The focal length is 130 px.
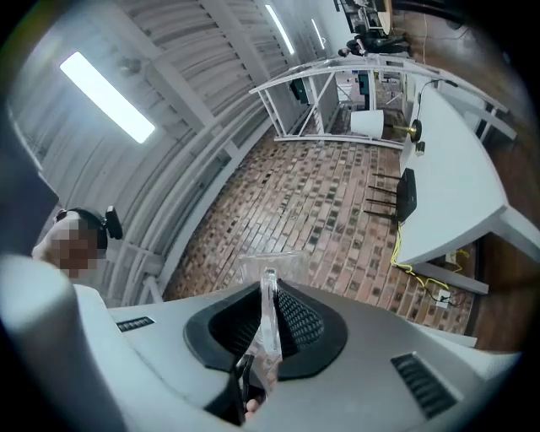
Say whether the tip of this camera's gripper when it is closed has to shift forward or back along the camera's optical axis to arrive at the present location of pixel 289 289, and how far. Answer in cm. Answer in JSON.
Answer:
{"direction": "back", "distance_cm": 1.9}

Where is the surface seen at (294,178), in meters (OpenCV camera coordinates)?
(0.223, -0.364, 1.157)

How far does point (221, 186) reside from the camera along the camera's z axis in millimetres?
1633

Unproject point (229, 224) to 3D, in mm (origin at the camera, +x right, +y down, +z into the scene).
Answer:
(-414, 68, 1248)

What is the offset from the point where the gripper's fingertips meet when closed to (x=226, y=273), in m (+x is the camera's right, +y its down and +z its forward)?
(-0.362, 0.425, 0.891)

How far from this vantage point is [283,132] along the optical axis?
1.402 meters

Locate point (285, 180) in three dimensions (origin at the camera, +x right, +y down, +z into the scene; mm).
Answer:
(147, -347, 1187)

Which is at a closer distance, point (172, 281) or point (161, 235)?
point (172, 281)

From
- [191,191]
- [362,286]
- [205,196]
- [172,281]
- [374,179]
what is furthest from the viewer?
[191,191]

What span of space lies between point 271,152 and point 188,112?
1.269 meters

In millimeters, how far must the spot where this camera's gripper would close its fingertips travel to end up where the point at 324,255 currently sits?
767

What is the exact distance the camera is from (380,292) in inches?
20.55

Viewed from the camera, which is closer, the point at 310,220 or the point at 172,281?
the point at 310,220

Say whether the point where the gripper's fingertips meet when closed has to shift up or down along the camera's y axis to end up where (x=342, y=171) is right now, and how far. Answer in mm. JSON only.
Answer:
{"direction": "up", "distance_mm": 441}

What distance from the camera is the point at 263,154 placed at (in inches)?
61.56

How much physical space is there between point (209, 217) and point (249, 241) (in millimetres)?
704

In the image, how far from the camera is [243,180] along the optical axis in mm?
1475

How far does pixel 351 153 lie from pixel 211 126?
5.679ft

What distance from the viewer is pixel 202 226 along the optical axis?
1.427m

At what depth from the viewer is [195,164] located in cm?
144.3

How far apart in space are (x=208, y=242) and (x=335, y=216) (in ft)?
3.973

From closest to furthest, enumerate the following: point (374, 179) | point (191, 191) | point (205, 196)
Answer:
point (374, 179) < point (205, 196) < point (191, 191)

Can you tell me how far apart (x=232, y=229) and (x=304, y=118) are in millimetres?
1871

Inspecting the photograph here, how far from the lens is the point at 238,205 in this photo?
4.307 feet

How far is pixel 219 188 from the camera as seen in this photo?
5.316 ft

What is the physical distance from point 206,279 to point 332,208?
1251 mm

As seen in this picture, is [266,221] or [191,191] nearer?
[266,221]
